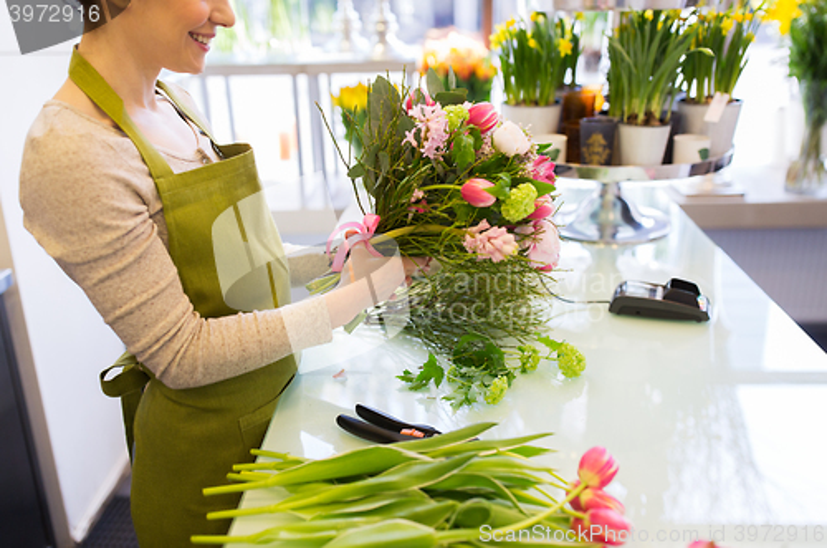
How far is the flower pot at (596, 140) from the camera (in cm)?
145.6
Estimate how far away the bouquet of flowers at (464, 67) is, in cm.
189.6
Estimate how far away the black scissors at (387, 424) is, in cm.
78.5
